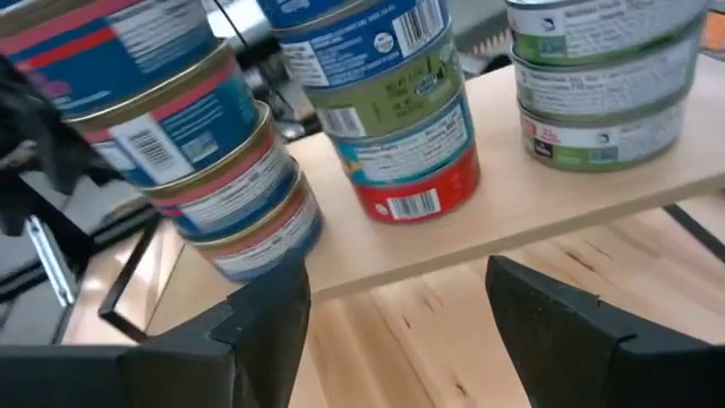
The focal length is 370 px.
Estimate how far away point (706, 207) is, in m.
0.332
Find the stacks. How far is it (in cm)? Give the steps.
Position in the image: (395, 125)
Opposite edges: (319, 118), (464, 88)
Apparent size = sqrt((464 - 319)^2 + (118 - 88)^2) = 148 px
Actual size: about 7.6 cm
Depth = focal length * actual size / apparent size = 370 * 7.6 / 148 = 19.0 cm
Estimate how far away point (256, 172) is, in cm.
19.6
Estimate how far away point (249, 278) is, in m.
0.228
